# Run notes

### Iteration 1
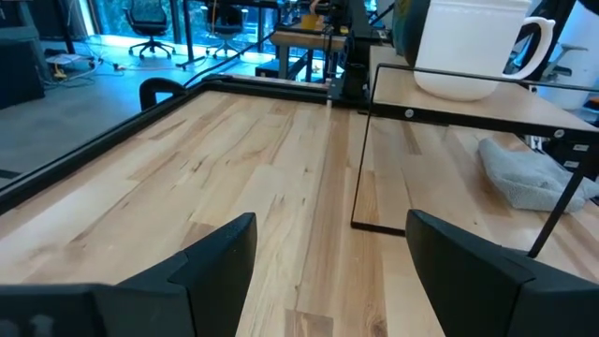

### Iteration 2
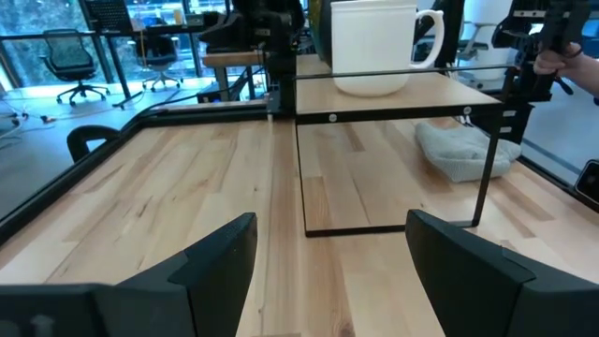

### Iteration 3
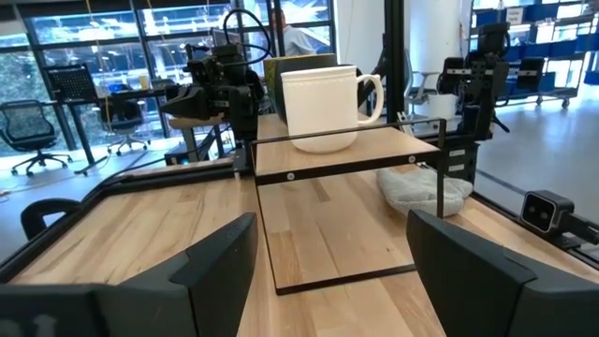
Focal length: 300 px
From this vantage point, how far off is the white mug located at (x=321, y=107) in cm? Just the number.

33.7

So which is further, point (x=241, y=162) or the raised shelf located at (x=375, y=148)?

point (x=241, y=162)

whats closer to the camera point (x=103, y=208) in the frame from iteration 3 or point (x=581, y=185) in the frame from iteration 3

point (x=103, y=208) in the frame from iteration 3

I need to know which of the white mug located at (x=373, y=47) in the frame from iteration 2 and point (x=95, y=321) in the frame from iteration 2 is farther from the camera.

white mug located at (x=373, y=47) in the frame from iteration 2

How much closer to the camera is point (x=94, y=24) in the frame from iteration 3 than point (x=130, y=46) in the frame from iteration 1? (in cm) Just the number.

106.8

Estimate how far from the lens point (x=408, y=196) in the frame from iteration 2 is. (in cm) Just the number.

42.7

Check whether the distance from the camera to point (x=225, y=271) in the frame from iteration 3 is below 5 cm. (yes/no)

no

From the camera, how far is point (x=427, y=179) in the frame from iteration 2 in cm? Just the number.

46.3

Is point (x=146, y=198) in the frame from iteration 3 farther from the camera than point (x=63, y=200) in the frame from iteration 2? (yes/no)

yes

